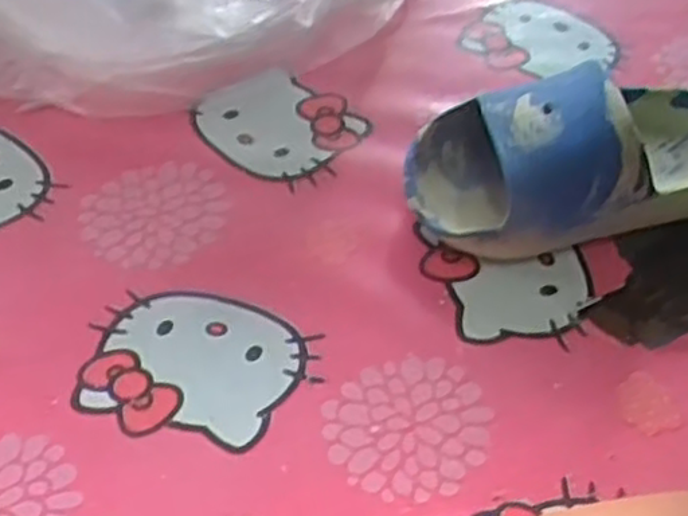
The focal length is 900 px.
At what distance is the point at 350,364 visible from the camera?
1.242 feet

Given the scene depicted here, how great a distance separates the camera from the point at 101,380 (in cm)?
37.2

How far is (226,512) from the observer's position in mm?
338

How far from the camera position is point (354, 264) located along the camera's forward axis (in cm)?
41.2

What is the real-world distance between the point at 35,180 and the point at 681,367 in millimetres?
311

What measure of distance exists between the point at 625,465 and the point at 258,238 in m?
0.190

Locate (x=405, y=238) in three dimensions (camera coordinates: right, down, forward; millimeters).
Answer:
(29, -9, 422)

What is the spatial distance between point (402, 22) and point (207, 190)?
0.167 meters

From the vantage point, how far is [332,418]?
0.363m

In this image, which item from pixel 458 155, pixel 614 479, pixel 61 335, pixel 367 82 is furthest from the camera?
pixel 367 82

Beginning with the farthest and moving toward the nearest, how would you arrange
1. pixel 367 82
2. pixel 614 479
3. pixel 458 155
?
pixel 367 82 > pixel 458 155 > pixel 614 479

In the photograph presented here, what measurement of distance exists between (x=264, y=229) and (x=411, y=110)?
114 mm

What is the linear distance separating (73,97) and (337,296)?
0.181m

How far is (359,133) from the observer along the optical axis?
0.462 meters

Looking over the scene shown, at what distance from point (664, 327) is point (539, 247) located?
0.065 meters

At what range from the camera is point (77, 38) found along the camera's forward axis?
1.452ft

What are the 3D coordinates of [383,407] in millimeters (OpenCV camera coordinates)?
(16, 61, 366)

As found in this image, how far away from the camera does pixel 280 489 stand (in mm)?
344

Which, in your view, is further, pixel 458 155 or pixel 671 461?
pixel 458 155

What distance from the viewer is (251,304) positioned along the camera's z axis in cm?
39.7

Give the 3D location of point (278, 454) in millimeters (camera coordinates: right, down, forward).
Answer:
(-25, 77, 353)

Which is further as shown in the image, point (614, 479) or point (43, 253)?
point (43, 253)
